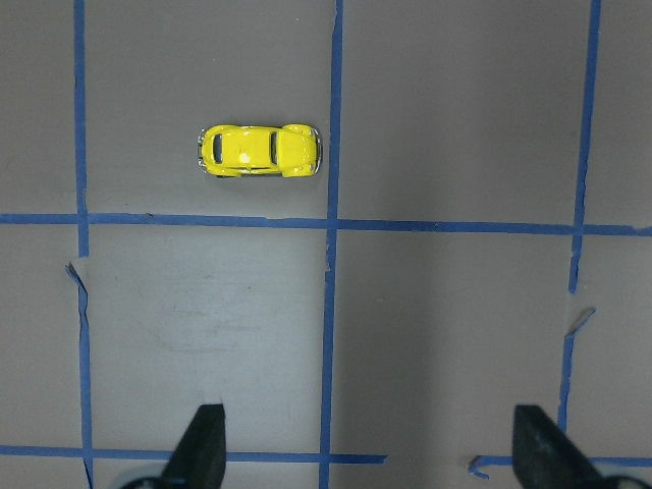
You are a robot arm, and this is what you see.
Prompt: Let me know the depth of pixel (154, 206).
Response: ~45.5 centimeters

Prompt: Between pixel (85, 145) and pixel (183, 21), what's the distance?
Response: ~14.9 centimeters

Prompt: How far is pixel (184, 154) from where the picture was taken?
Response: ~45.1 centimeters

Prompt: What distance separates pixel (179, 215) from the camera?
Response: ~45.6 centimeters

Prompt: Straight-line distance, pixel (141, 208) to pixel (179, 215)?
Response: ~3.8 centimeters

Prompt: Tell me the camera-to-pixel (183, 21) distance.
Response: ~43.9 centimeters

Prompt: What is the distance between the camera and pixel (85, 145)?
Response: ~44.8 centimeters

